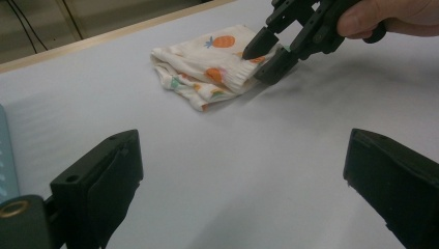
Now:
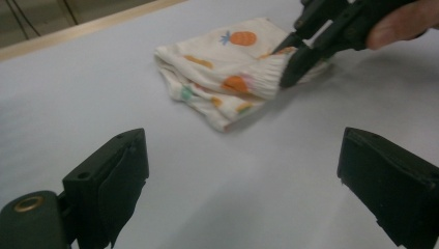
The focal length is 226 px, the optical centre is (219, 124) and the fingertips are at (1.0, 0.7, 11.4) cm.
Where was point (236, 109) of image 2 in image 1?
[211, 91]
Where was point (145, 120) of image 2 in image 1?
[142, 111]
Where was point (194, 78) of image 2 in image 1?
[182, 68]
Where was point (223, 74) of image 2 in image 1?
[206, 65]
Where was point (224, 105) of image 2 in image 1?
[203, 89]
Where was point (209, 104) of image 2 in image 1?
[192, 90]
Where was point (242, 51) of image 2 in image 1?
[223, 51]
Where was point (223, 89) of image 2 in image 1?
[205, 77]
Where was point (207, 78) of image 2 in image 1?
[193, 68]
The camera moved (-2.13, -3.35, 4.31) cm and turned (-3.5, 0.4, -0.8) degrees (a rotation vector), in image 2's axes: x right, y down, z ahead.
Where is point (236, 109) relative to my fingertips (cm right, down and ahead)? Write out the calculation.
Same point in image 1: (211, 91)
Lens distortion: small
With the camera's turn undone = (211, 91) rotated by (3.5, -0.4, 0.8) degrees = (210, 77)
Disparity in y = 77 - 109 = -32 px
Pixels from centre = 77 - 124 = -47 px
Depth = (focal length * move down - pixels from centre * move ahead) / disparity = (226 * (-3.35) - (-47) * 4.31) / (-32) = (-757.1 - (-202.57)) / (-32) = -554.53 / (-32) = 17.3 cm
Right of the camera = (x - centre x) * depth / focal length = (236 - 219) * 17.3 / 226 = 1.3 cm
Down from the camera = (y - centre y) * depth / focal length = (109 - 124) * 17.3 / 226 = -1.1 cm
From the fingertips = (right, down, depth) - fingertips = (1.3, -1.1, 17.3) - (1.0, 0.7, 11.4) = (0.3, -1.8, 5.9) cm
If I closed now, would that point be between the fingertips? no
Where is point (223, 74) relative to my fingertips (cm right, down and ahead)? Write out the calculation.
Same point in image 1: (206, 65)
Lens distortion: small
With the camera's turn undone = (206, 65) rotated by (3.5, -0.4, 0.8) degrees = (205, 50)
Disparity in y = 50 - 74 = -24 px
Pixels from centre = 50 - 124 = -74 px
Depth = (focal length * move down - pixels from centre * move ahead) / disparity = (226 * (-3.35) - (-74) * 4.31) / (-24) = (-757.1 - (-318.94)) / (-24) = -438.16 / (-24) = 18.3 cm
Right of the camera = (x - centre x) * depth / focal length = (223 - 219) * 18.3 / 226 = 0.3 cm
Down from the camera = (y - centre y) * depth / focal length = (74 - 124) * 18.3 / 226 = -4.0 cm
From the fingertips = (right, down, depth) - fingertips = (0.3, -4.0, 18.3) - (1.0, 0.7, 11.4) = (-0.7, -4.7, 6.9) cm
If I closed now, would that point be between the fingertips? no
